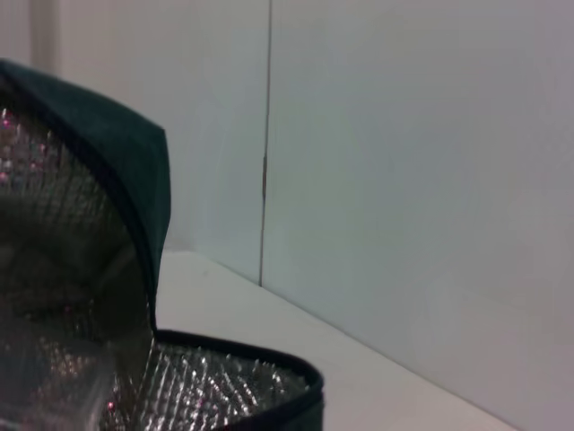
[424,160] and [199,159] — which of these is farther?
[199,159]

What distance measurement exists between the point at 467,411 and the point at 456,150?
0.198 meters

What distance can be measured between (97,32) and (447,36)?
634 mm

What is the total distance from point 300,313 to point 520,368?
0.223 metres

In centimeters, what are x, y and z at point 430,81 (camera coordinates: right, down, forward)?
(10.4, -10.4, 41.7)

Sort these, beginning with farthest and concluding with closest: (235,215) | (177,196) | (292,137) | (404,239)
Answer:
(177,196) → (235,215) → (292,137) → (404,239)

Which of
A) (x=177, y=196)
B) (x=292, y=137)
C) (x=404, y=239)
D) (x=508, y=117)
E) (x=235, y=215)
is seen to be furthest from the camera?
(x=177, y=196)

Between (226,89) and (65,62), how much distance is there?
500 millimetres

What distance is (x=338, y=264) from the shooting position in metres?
0.515

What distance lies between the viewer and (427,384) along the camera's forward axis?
17.58 inches

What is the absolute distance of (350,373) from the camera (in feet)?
1.478

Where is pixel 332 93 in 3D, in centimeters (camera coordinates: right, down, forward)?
(3.5, -11.2, 49.3)

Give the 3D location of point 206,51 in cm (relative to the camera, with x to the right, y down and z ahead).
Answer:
(-10.0, -19.3, 63.4)

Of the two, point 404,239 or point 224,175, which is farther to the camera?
point 224,175

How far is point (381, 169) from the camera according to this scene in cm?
46.2

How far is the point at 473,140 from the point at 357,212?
5.04 inches

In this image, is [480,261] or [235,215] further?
[235,215]

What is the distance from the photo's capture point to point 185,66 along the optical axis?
2.202 feet

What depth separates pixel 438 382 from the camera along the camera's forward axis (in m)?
0.444

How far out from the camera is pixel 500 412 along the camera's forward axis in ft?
1.336

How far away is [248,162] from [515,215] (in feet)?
0.999

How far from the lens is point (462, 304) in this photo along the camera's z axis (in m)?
0.420

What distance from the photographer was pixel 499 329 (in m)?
0.400
